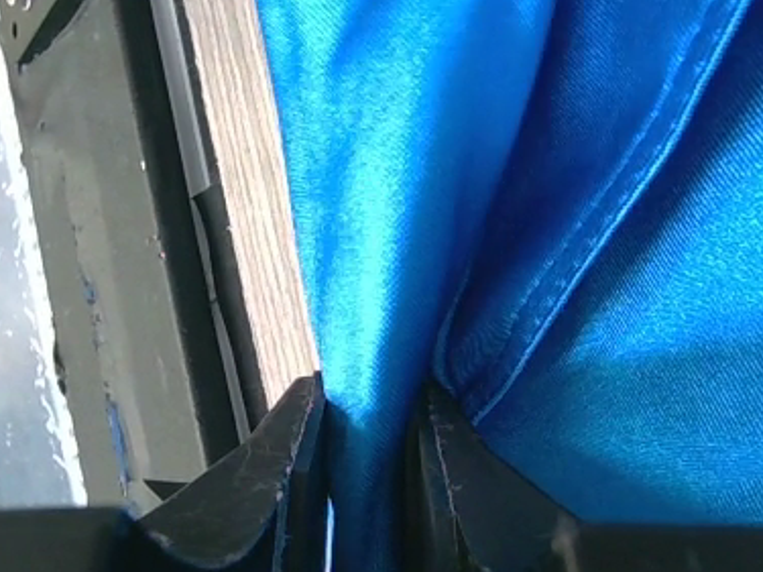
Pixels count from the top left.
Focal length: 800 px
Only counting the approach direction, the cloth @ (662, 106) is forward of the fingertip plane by 0.7 centimetres.
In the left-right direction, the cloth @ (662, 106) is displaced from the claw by 3.9 centimetres right.
